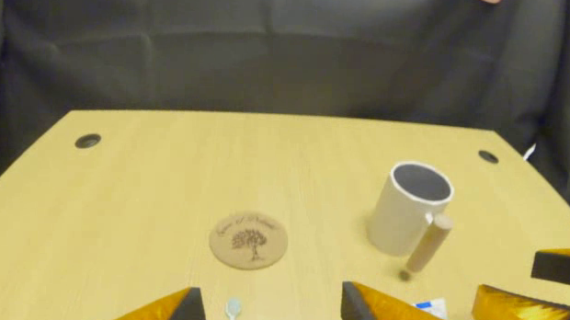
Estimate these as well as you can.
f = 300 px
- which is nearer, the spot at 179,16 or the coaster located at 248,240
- The coaster located at 248,240 is closer.
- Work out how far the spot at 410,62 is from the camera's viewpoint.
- Looks like 64.6 cm.
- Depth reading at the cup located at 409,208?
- Roughly 30.1 cm from the viewpoint.
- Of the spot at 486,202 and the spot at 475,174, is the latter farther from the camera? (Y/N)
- Y
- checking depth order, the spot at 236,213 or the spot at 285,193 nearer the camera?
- the spot at 236,213
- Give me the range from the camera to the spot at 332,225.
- I'd say 38.3 cm.
